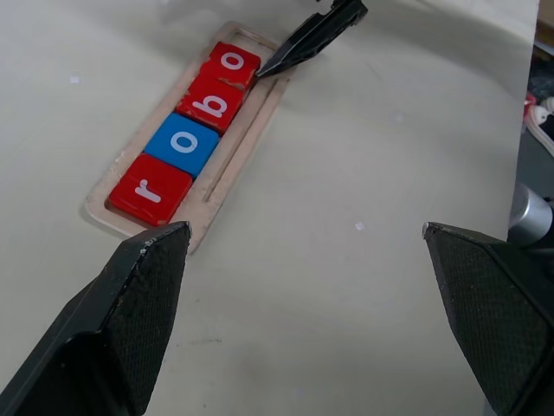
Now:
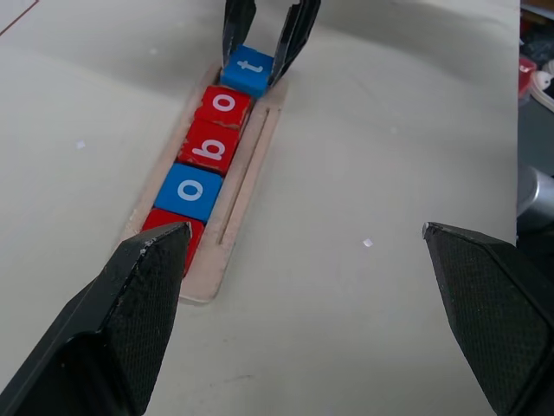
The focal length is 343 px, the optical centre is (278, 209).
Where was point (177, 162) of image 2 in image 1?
[175, 112]
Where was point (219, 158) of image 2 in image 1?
[219, 115]
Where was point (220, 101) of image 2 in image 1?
[228, 59]
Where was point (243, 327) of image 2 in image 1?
[220, 289]
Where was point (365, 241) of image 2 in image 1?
[357, 224]
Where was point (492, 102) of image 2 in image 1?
[500, 110]
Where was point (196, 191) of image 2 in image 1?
[189, 144]
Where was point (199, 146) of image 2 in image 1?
[200, 101]
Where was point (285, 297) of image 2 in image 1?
[267, 266]
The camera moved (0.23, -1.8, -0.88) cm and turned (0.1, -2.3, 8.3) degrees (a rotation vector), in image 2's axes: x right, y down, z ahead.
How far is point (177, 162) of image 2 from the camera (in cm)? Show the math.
Same point in image 1: (175, 112)
Lens distortion: small
With the camera's turn undone = (175, 112) rotated by (-0.1, 2.3, -8.3) degrees = (177, 128)
Parallax in y = 128 - 162 = -34 px
Pixels from centre = 128 - 209 = -81 px
Depth = (focal length × move down - pixels from centre × move ahead) / parallax = (343 × (-1.8) - (-81) × (-0.88)) / (-34) = (-617.4 - 71.28) / (-34) = -688.68 / (-34) = 20.3 cm
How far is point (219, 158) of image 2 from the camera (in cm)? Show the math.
Same point in image 1: (219, 115)
Lens distortion: small
With the camera's turn undone = (219, 115) rotated by (-0.1, 2.3, -8.3) degrees = (220, 125)
Parallax in y = 125 - 158 = -33 px
Pixels from centre = 125 - 209 = -84 px
Depth = (focal length × move down - pixels from centre × move ahead) / parallax = (343 × (-1.8) - (-84) × (-0.88)) / (-33) = (-617.4 - 73.92) / (-33) = -691.32 / (-33) = 20.9 cm
